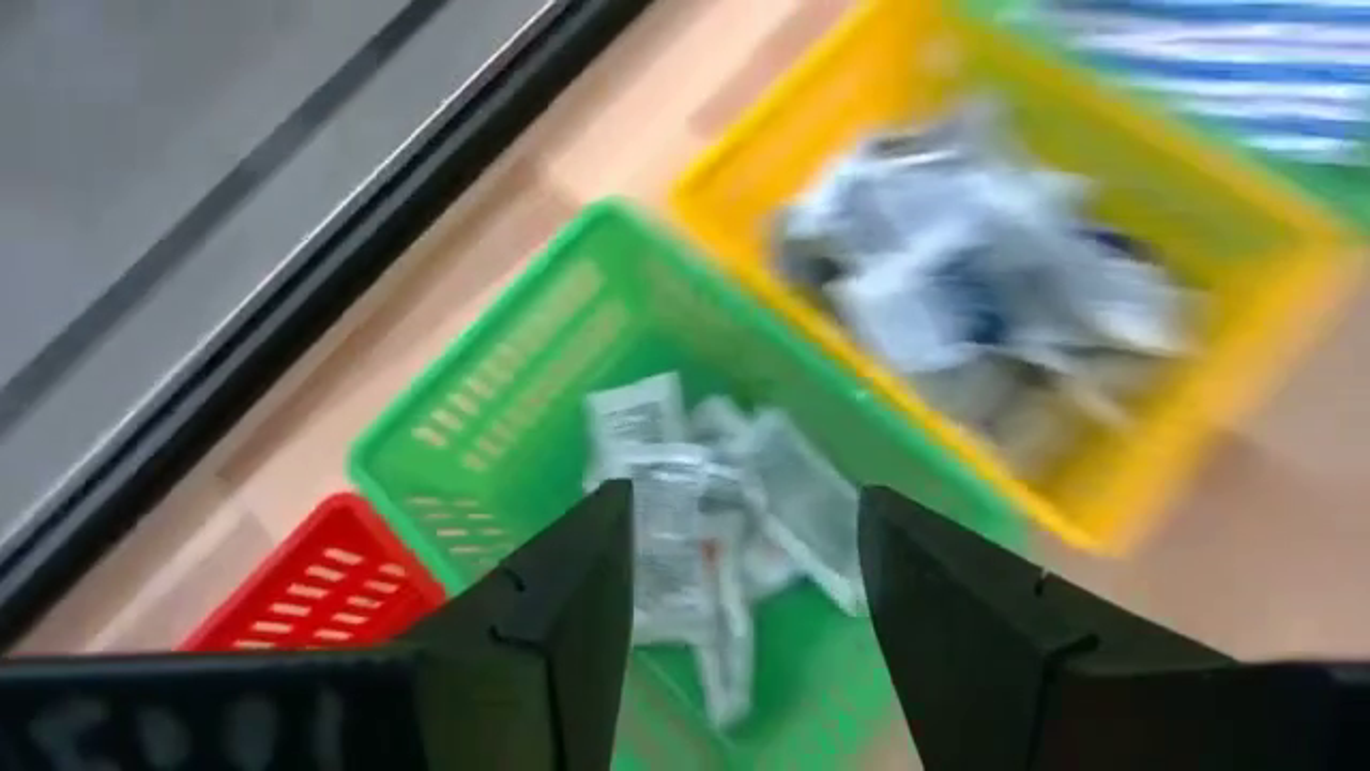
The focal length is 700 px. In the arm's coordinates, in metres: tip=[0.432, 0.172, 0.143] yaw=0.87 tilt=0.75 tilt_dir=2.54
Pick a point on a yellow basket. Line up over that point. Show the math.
Yellow basket: at (1244, 238)
Where the gripper would land: (762, 595)
Offset right in the image ≈ 0.142 m
Offset up in the image ≈ 0.089 m
Image right, in the arm's axes = (cos(yaw), sin(yaw)) = (cos(0.87), sin(0.87)) = (0.645, 0.764)
Image up, in the arm's axes = (-sin(yaw), cos(yaw)) = (-0.764, 0.645)
Move = offset right × image right + offset up × image up = 0.142 × (0.645, 0.764) + 0.089 × (-0.764, 0.645) = (0.024, 0.166) m
Target = tip + move = (0.432, 0.172) + (0.024, 0.166) = (0.456, 0.338) m
Length of the move = √(0.024² + 0.166²) = 0.168 m
Lined up already (within 0.02 m)? 0.168 ≥ 0.02, so no
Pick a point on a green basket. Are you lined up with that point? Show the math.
Green basket: at (621, 311)
Where the gripper would land: (762, 595)
Offset right in the image ≈ -0.044 m
Offset up in the image ≈ 0.094 m
Image right, in the arm's axes = (cos(yaw), sin(yaw)) = (cos(0.87), sin(0.87)) = (0.645, 0.764)
Image up, in the arm's axes = (-sin(yaw), cos(yaw)) = (-0.764, 0.645)
Move = offset right × image right + offset up × image up = -0.044 × (0.645, 0.764) + 0.094 × (-0.764, 0.645) = (-0.100, 0.027) m
Target = tip + move = (0.432, 0.172) + (-0.100, 0.027) = (0.332, 0.199) m
Length of the move = √((-0.100)² + 0.027²) = 0.104 m
Lined up (within 0.02 m)? 0.104 ≥ 0.02, so no
